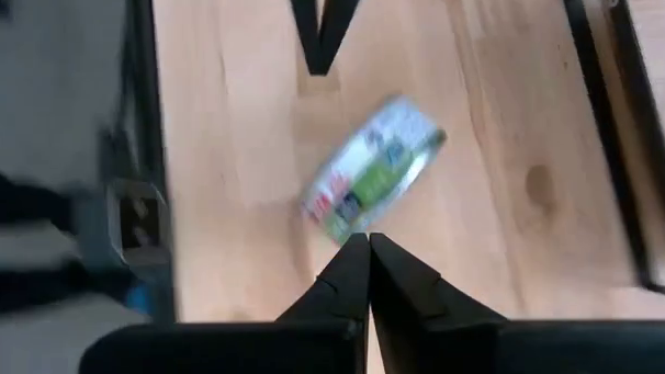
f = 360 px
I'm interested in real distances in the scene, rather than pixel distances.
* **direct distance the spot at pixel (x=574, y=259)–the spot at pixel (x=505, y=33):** 15.5 cm
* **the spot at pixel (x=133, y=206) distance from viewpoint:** 21.8 cm
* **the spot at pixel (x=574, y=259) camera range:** 21.9 cm
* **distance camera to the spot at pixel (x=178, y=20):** 27.3 cm
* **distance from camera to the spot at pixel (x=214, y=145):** 25.6 cm
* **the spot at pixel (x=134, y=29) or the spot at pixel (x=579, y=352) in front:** the spot at pixel (x=579, y=352)
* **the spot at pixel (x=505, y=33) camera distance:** 24.1 cm
